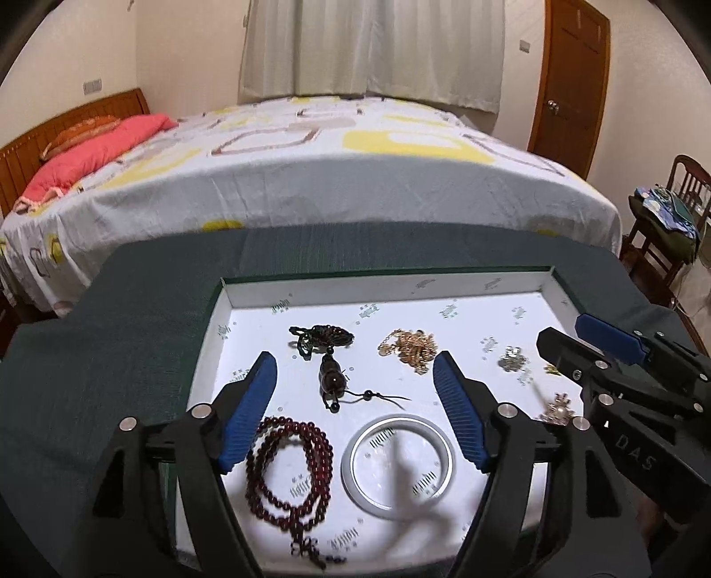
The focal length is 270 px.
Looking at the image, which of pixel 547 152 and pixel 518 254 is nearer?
pixel 518 254

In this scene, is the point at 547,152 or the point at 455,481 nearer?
the point at 455,481

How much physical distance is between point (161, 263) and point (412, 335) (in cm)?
32.9

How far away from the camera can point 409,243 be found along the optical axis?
1.129ft

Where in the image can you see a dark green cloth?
(111, 356)

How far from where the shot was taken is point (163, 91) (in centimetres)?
118.4

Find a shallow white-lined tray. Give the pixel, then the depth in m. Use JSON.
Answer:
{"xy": [387, 286], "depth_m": 0.233}

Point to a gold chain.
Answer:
(411, 347)

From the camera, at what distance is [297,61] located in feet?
3.871

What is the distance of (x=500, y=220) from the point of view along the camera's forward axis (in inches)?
15.73

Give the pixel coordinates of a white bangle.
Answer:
(398, 465)

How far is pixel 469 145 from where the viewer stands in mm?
468

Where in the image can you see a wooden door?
(569, 85)

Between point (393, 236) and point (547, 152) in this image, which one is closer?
point (393, 236)

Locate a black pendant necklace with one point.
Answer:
(331, 376)

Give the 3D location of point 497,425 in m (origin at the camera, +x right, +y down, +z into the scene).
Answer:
(0.043, 0.042, 0.068)

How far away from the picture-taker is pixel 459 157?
37.4cm

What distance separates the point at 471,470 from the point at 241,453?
0.472ft

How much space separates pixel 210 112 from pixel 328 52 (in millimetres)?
843

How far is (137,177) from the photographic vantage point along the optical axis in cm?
39.4

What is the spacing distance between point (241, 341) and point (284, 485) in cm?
11.9

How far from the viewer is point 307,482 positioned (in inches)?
5.20

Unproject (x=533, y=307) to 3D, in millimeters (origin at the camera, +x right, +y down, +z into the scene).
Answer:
(184, 21, 240)
